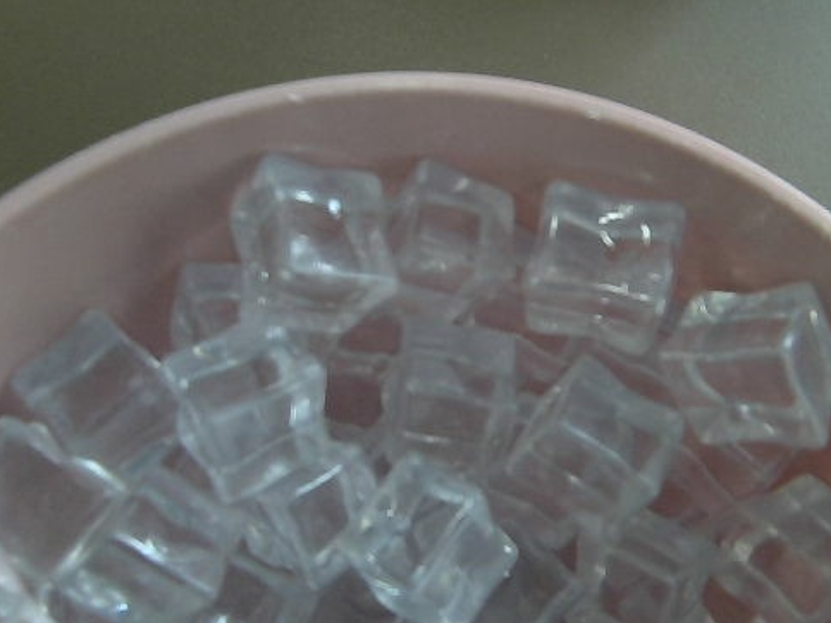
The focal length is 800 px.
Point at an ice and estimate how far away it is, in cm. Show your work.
Position in the image: (757, 370)
Opposite edges: (748, 295), (763, 440)
Span in the image = √((763 − 748)² + (440 − 295)²) = 146 px
True span ≈ 2.6 cm
Distance = focal length × true span / span in the image = 800 × 2.6 / 146 = 14.2 cm
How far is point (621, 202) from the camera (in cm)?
13.8
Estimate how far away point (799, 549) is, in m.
0.152
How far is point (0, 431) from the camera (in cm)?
13.2
